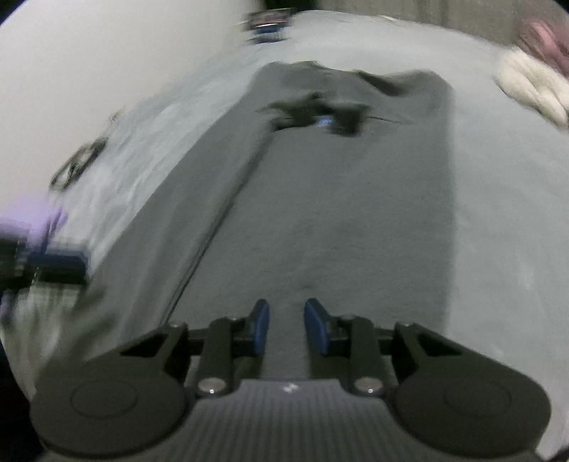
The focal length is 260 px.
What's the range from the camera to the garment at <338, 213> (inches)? 7.7 in
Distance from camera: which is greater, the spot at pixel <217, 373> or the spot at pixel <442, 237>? The spot at pixel <442, 237>
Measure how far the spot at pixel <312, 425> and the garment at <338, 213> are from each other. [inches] 6.6 in
